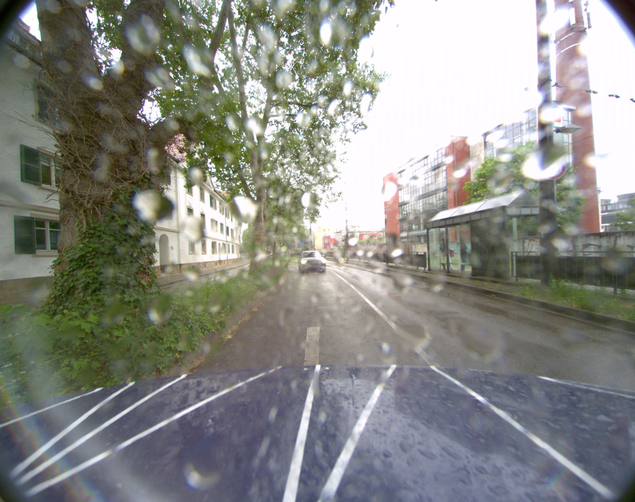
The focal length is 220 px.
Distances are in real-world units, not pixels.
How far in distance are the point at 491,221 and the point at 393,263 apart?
811 cm

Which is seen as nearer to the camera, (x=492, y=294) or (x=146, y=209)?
(x=146, y=209)

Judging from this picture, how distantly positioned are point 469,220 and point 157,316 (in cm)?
1052

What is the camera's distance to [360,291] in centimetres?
896

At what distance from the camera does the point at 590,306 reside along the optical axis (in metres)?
4.57

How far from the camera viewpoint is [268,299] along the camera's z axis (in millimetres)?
7891

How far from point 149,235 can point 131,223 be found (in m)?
0.43

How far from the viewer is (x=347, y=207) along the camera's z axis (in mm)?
28860

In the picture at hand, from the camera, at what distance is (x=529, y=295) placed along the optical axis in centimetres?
611

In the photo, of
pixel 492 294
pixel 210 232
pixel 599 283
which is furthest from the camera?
pixel 210 232

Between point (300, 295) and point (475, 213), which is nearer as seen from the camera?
point (300, 295)

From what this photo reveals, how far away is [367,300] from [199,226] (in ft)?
74.8

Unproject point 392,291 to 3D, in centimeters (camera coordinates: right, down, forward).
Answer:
(285, 147, 861)

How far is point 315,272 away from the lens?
619 inches

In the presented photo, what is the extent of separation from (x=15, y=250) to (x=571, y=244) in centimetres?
2710

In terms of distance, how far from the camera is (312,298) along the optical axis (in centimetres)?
783

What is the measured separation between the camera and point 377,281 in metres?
11.3

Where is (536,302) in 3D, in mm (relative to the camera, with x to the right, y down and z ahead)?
(5618, 1254, 5742)

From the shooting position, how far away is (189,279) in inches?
644

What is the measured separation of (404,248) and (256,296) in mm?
28941

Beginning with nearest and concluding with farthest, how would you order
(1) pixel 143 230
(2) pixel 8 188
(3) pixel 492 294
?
(1) pixel 143 230
(3) pixel 492 294
(2) pixel 8 188

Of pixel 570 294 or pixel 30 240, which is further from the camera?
pixel 30 240

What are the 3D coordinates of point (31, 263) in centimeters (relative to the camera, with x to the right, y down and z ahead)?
(-1198, 44, 931)
